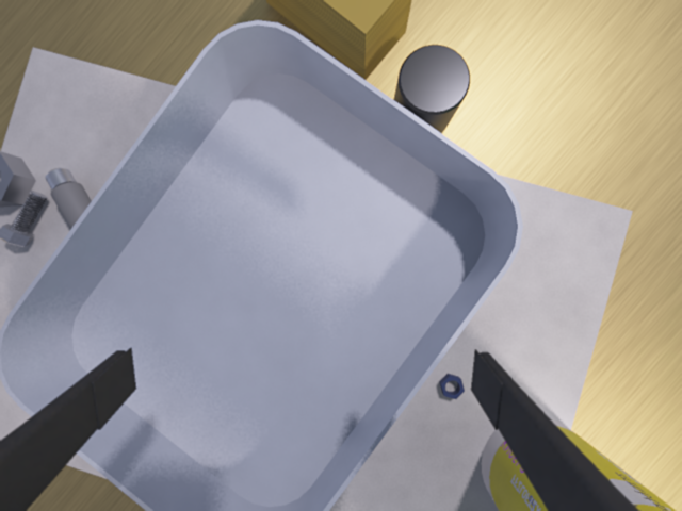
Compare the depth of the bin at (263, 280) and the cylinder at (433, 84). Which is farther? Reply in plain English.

The bin, I'd say.

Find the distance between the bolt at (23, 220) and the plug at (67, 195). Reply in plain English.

About 3.8cm apart.

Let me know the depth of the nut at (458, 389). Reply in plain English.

The nut at (458, 389) sits about 23.6cm away.

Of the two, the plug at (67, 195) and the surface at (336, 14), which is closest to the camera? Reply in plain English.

It's the surface at (336, 14).

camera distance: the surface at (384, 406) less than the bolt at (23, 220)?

yes

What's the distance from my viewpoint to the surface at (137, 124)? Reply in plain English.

The depth is 25.7cm.

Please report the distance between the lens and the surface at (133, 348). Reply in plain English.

I'd say 24.9cm.

